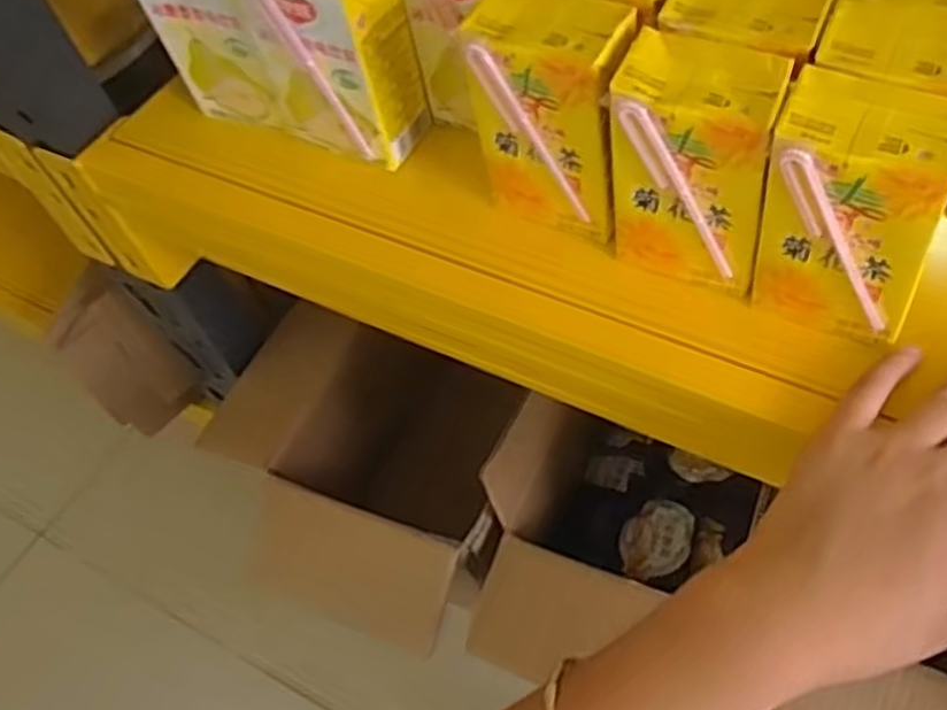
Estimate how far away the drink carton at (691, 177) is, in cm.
36.5
